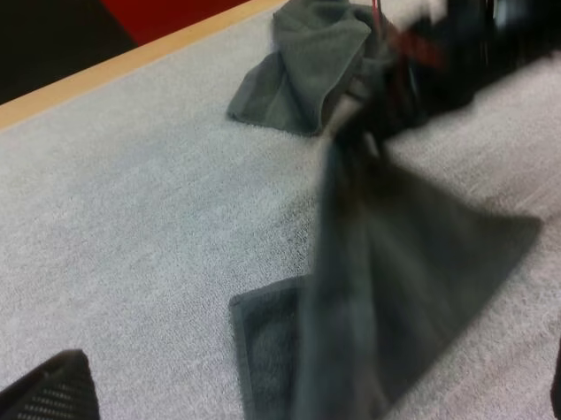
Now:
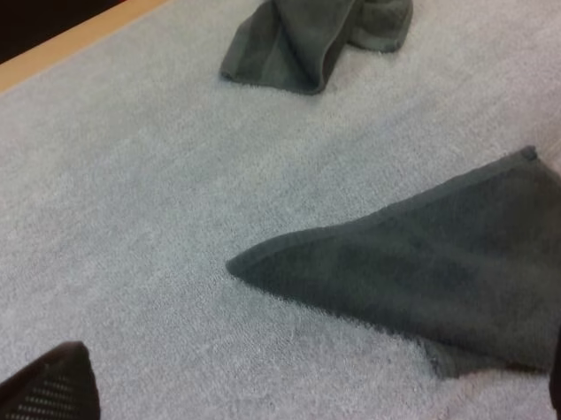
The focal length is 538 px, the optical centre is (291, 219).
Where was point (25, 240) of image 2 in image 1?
[33, 255]
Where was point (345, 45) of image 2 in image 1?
[343, 95]
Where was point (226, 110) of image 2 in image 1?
[230, 146]
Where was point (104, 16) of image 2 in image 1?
[123, 57]
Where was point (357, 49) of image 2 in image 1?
[354, 98]
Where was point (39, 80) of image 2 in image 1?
[58, 110]
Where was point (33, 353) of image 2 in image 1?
[32, 360]
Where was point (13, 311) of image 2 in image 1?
[17, 320]
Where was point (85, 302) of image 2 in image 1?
[85, 315]
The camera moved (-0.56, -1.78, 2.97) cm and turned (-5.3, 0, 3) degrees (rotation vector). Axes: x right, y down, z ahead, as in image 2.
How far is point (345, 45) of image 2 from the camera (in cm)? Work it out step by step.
Same point in image 1: (343, 95)
Lens distortion: small
Corrected for the turn = (343, 95) rotated by (5.3, 0, -3) degrees = (336, 39)
Shift in x = 336 − 345 = -9 px, too small to triangulate
Depth ≈ 56.0 cm
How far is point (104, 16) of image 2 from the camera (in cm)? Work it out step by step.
Same point in image 1: (123, 57)
Lens distortion: small
Corrected for the turn = (123, 57) rotated by (5.3, 0, -3) degrees = (108, 10)
Shift in y = 10 − 16 = -6 px, too small to triangulate
Depth ≈ 59.6 cm
